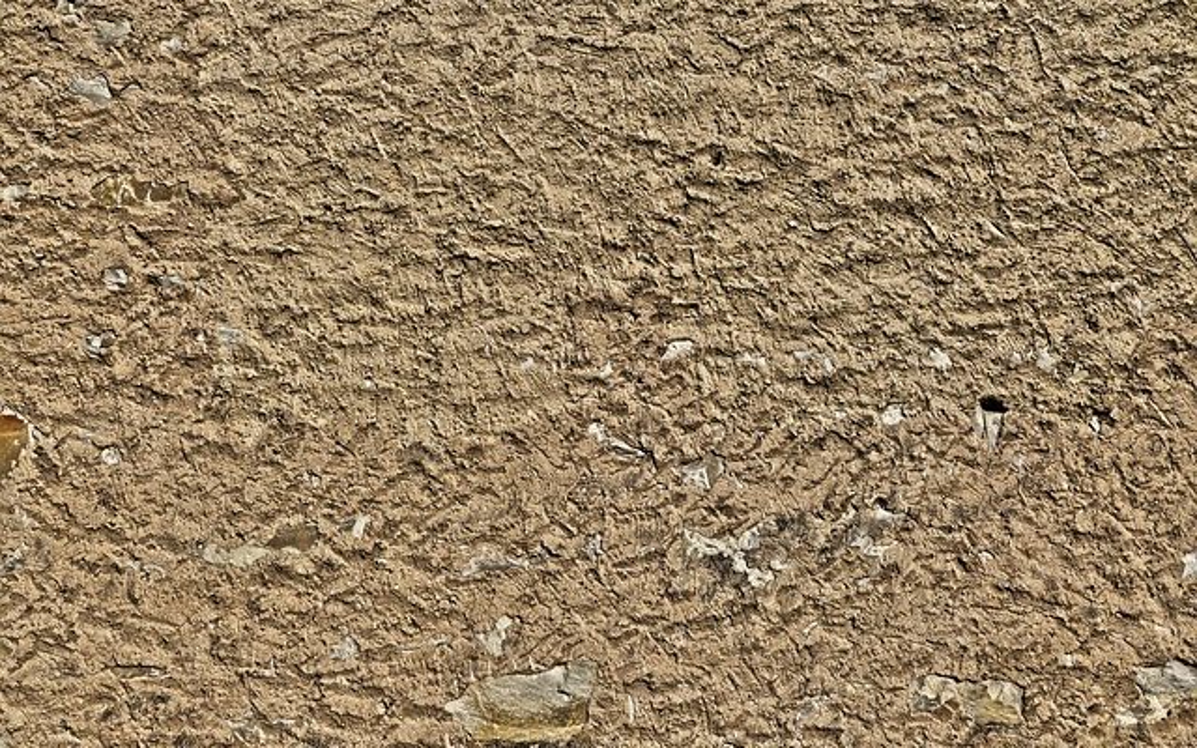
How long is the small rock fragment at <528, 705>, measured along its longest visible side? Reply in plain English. close to 18 cm
